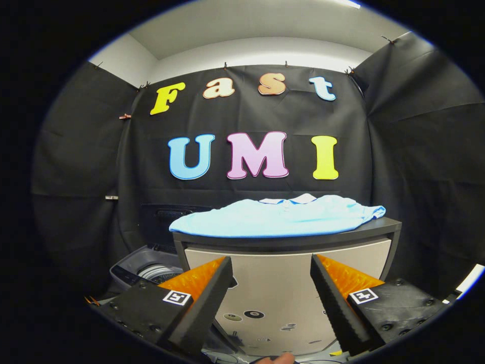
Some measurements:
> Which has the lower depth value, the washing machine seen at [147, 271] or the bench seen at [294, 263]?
the bench
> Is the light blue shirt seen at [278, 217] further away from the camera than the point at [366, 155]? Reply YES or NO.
NO
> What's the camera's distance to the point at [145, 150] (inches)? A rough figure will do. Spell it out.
forty-one inches
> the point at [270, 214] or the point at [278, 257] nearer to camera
the point at [278, 257]
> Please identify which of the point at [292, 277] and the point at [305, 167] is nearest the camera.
the point at [292, 277]
